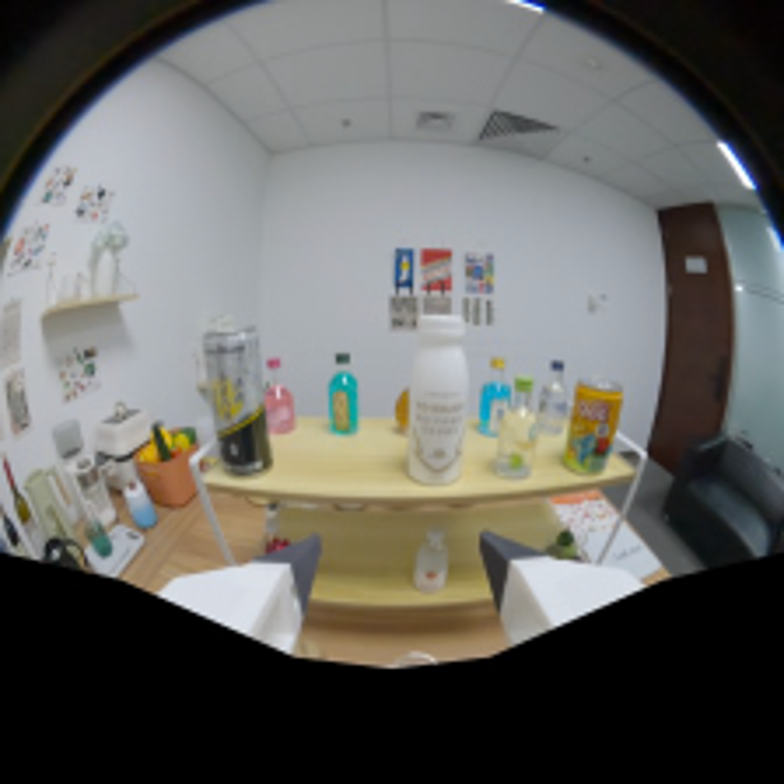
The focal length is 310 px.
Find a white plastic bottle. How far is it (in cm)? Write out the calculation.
Pixel: (439, 379)
Edges: (411, 400), (467, 400)
Apparent span = 467 − 411 = 56 px
True span ≈ 4.8 cm
Distance = focal length × true span ÷ apparent span = 310 × 4.8 ÷ 56 = 26.6 cm
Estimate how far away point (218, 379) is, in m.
0.24
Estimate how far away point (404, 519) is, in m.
0.47
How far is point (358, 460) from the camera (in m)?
0.32
